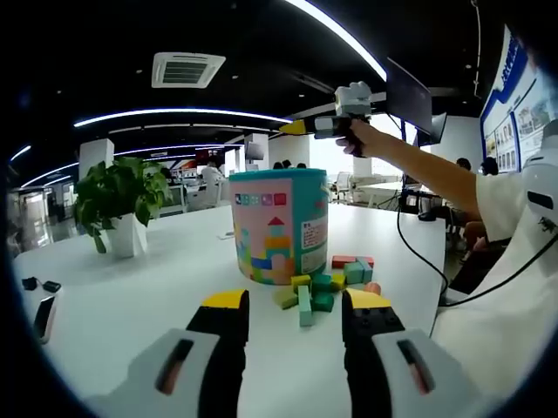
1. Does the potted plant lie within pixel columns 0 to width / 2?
yes
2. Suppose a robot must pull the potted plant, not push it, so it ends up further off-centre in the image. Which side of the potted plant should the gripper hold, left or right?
left
